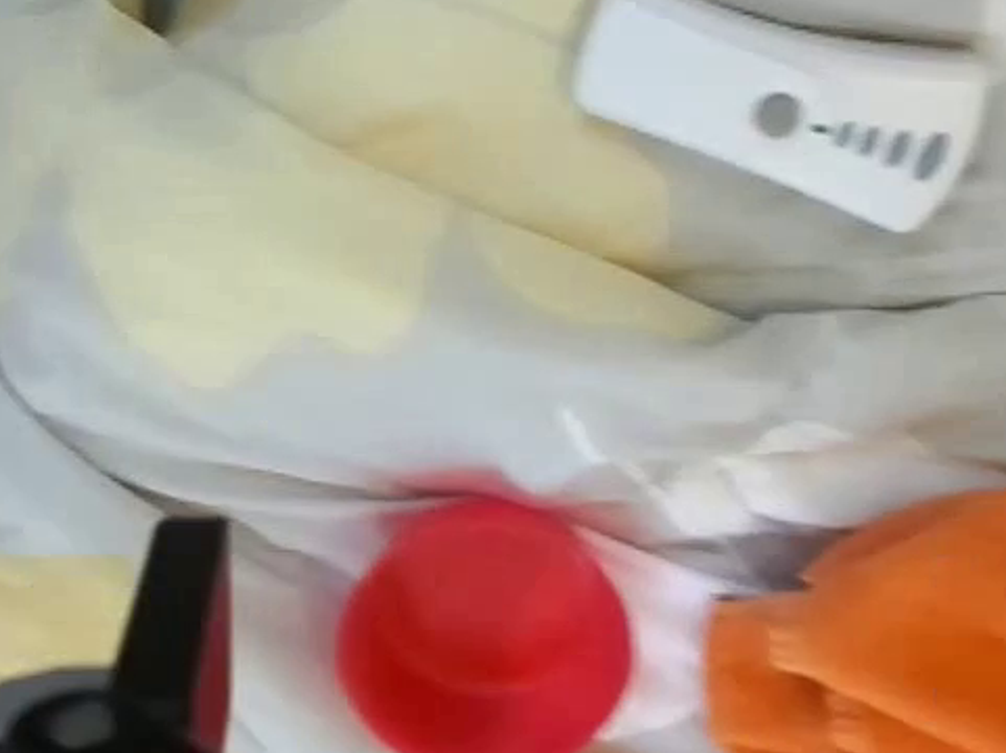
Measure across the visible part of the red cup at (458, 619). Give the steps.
True span ≈ 11.3 cm
Edge pixels: (379, 560), (601, 727)
Span in the image = sqrt((601 - 379)^2 + (727 - 560)^2) = 278 px
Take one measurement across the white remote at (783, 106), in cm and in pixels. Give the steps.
True span ≈ 13.3 cm
Edge pixels: (578, 58), (971, 150)
Span in the image = sqrt((971 - 578)^2 + (150 - 58)^2) = 404 px
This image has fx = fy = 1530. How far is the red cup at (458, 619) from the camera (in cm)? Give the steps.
Distance = focal length * true span / span in the image = 1530 * 11.3 / 278 = 62.2 cm
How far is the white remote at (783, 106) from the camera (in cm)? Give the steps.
Distance = focal length * true span / span in the image = 1530 * 13.3 / 404 = 50.4 cm
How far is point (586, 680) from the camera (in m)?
0.628
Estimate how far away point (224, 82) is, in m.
0.588
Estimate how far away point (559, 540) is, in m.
0.620
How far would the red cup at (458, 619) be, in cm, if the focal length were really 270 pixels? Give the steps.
Distance = focal length * true span / span in the image = 270 * 11.3 / 278 = 11.0 cm
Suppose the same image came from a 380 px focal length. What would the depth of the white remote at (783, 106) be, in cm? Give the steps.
Distance = focal length * true span / span in the image = 380 * 13.3 / 404 = 12.5 cm
